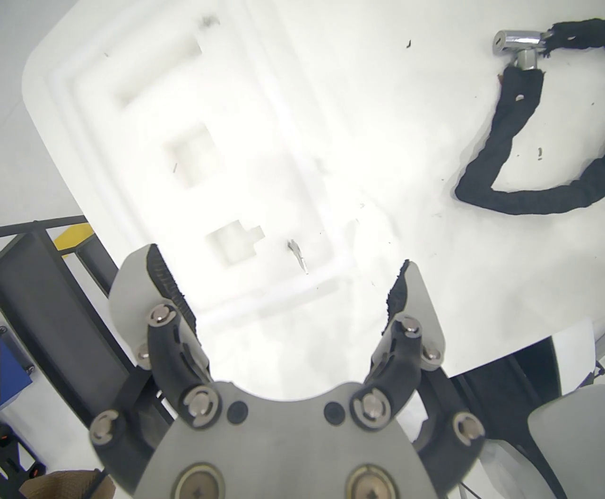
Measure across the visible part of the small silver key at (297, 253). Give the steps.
True size ≈ 3.2 cm
Endpoints: (289, 240), (307, 268)
Size in the image = sqrt((307 - 289)^2 + (268 - 240)^2) = 33 px
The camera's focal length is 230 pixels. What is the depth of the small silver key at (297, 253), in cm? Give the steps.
Depth = focal length * true size / size in the image = 230 * 3.2 / 33 = 22.3 cm
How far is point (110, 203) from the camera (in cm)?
21.4
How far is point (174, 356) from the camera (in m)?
0.073
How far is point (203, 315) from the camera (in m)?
0.241
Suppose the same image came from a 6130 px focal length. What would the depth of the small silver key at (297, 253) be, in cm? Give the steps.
Depth = focal length * true size / size in the image = 6130 * 3.2 / 33 = 594.4 cm
